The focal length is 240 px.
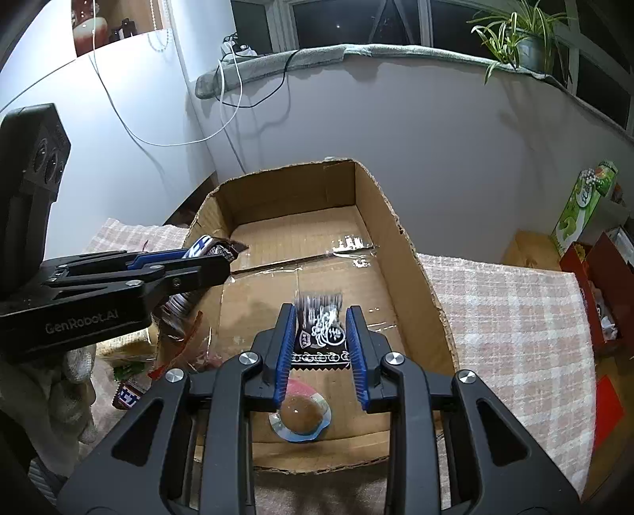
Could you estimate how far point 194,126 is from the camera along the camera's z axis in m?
0.587

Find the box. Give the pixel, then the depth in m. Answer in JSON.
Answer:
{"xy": [400, 253], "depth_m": 0.168}

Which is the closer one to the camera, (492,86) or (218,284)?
(218,284)

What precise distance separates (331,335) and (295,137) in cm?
56.4

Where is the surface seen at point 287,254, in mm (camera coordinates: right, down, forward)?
(-30, 4, 241)

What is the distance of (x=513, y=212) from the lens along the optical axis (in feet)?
1.660

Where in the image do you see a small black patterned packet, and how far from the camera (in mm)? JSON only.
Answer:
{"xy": [321, 332], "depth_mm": 114}

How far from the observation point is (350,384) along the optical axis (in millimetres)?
150

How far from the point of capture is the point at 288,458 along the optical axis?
0.111 meters

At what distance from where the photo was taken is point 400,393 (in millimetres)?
61

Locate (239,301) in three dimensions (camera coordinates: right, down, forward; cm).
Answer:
(-7.3, 4.7, 21.2)

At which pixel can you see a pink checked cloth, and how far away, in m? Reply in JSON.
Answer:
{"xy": [511, 312], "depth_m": 0.164}

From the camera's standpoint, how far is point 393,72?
38.7cm

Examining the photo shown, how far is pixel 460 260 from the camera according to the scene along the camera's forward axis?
0.212m

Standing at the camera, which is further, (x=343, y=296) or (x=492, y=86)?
(x=492, y=86)

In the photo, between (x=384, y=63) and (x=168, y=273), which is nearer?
(x=168, y=273)

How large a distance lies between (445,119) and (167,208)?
2.366 feet

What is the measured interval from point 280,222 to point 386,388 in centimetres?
23.4

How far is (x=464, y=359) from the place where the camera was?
0.149 metres

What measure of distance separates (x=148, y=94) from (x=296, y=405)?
0.688m
